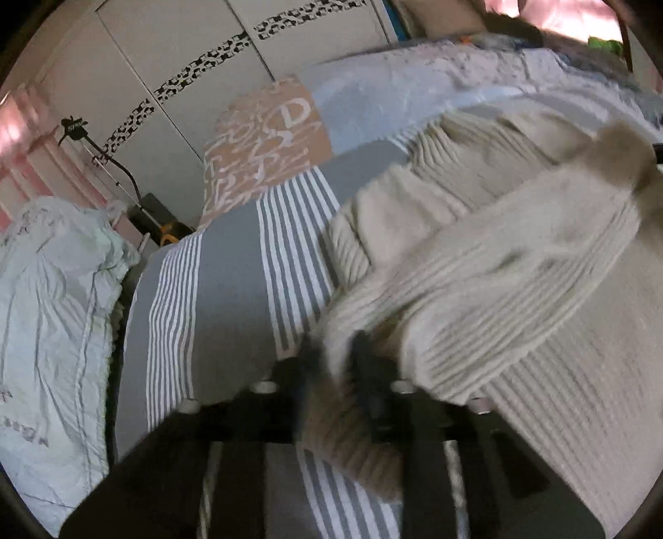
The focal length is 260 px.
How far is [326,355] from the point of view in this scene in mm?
113

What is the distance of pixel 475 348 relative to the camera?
0.113m

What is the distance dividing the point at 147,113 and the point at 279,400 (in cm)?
248.6

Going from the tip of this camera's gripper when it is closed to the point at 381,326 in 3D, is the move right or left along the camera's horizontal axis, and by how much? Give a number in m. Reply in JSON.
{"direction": "right", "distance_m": 0.025}

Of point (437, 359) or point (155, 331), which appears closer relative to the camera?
point (437, 359)

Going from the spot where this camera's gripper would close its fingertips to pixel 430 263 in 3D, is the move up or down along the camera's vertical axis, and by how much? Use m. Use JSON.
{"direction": "up", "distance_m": 0.040}

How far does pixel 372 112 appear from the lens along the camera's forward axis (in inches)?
26.57

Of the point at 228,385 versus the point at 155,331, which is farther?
the point at 155,331

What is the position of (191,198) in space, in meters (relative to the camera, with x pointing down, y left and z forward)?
(-0.722, 1.367, 2.141)

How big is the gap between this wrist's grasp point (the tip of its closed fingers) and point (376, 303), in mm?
30

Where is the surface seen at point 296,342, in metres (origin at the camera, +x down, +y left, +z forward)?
(0.048, 0.025, 0.169)

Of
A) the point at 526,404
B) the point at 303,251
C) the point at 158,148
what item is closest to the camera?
the point at 526,404

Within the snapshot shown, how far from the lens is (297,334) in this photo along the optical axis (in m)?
0.172

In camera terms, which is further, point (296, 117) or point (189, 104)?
point (189, 104)

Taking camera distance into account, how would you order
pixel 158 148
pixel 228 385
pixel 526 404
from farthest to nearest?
1. pixel 158 148
2. pixel 228 385
3. pixel 526 404

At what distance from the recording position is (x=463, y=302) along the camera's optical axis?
0.393 feet

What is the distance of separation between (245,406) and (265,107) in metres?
1.264

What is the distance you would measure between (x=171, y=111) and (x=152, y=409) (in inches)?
90.95

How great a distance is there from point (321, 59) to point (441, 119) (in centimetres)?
204.4

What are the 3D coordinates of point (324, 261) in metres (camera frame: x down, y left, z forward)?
(-0.009, 0.006, 0.200)

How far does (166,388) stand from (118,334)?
1.674 meters

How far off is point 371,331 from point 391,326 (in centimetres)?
1.1

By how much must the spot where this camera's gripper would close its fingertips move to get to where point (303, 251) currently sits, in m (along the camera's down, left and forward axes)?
(-0.054, 0.024, 0.086)

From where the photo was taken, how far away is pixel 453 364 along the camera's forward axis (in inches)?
4.43

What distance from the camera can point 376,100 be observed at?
69.1 centimetres

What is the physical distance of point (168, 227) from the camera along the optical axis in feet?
5.976

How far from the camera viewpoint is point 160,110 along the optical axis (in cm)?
145.2
